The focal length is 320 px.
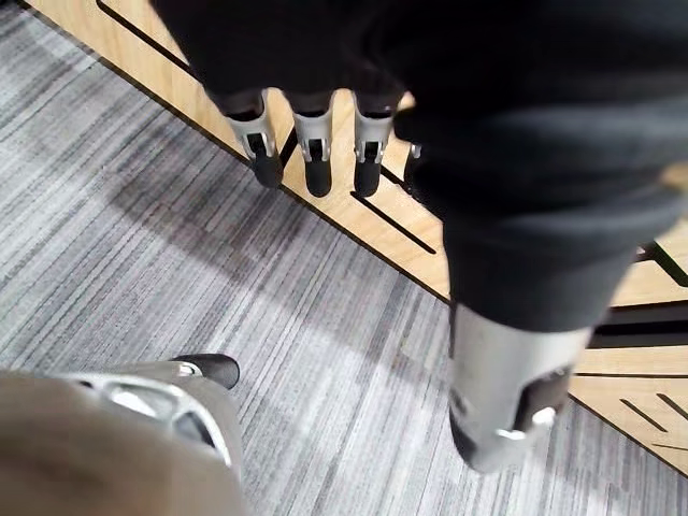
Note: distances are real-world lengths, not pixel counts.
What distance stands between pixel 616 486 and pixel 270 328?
1.030m

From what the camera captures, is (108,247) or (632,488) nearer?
(108,247)

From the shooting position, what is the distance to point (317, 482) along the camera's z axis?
599 mm

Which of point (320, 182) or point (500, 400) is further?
point (320, 182)

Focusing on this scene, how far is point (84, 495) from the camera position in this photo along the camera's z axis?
0.347 feet

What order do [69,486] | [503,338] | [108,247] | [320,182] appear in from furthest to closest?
[108,247] → [320,182] → [69,486] → [503,338]

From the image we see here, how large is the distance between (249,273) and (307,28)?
1.919 ft

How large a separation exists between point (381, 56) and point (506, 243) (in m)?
0.044

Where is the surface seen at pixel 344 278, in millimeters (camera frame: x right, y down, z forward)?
(-19, 24, 688)

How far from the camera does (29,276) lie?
499mm

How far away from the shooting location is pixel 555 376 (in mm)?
69

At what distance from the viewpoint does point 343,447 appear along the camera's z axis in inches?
24.66

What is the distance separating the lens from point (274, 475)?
0.573m

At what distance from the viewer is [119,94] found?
605 millimetres

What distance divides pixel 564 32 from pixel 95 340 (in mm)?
653

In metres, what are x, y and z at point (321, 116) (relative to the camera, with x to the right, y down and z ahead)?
(-0.015, -0.071, 0.152)

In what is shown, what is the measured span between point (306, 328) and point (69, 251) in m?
0.413

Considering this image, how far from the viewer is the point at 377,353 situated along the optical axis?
68.7cm

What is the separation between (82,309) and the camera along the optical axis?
0.513 meters

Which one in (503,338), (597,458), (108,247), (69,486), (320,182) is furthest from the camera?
(597,458)

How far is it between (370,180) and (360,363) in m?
0.533

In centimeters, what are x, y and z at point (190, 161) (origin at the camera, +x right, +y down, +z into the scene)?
(-31.1, -20.2, 62.0)

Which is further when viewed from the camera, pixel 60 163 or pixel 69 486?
pixel 60 163
